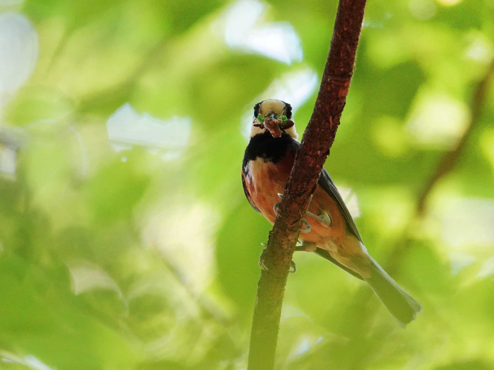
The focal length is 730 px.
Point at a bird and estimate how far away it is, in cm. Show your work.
Position in the image: (320, 211)
Edges: (251, 125), (405, 324)
Span in pixels = √((405 − 251)² + (324 − 125)²) = 252 px
Real span ≈ 12.2 cm
Depth = focal length × real span / span in pixels = 730 × 12.2 / 252 = 35.3 cm
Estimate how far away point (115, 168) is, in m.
0.305
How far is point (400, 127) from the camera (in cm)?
30.3
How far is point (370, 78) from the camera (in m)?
0.302
